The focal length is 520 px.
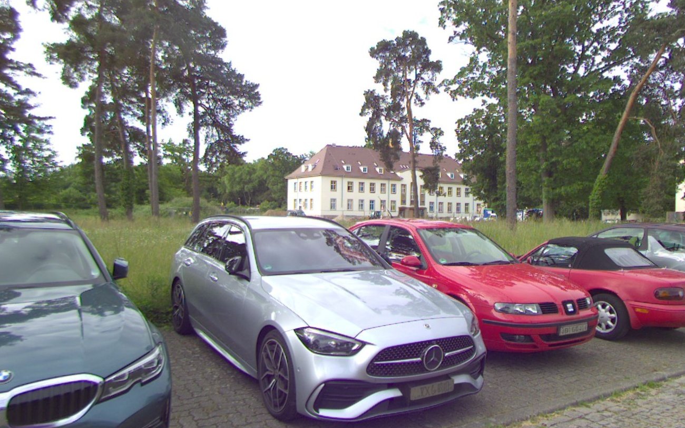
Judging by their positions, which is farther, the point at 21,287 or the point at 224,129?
the point at 224,129

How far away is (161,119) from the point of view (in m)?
48.4

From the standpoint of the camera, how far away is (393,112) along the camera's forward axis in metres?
60.9

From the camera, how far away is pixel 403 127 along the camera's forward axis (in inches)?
2287

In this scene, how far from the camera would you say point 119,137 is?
48.4m

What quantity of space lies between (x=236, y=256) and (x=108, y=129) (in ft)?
171

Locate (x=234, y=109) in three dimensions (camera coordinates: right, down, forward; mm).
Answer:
(-10373, -9661, 50084)

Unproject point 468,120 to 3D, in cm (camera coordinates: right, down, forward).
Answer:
(1856, -1324, 7603)

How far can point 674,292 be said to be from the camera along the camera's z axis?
6206mm

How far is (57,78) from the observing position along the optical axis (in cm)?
3583

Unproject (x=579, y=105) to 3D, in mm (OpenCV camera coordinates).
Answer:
(20912, -9240, 45361)

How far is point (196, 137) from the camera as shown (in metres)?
47.2

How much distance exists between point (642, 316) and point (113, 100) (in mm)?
50770

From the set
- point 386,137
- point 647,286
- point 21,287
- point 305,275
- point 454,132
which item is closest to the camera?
point 21,287

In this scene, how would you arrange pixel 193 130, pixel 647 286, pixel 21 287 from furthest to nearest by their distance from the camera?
pixel 193 130 > pixel 647 286 > pixel 21 287

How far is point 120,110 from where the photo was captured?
53.1m

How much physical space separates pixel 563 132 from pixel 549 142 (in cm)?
801

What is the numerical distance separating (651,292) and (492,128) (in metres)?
71.9

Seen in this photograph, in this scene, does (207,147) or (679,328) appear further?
(207,147)

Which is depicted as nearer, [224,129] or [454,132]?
[224,129]

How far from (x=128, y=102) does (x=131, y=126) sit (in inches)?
113

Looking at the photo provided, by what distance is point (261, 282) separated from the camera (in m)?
4.41

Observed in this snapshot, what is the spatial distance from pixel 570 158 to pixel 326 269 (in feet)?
159
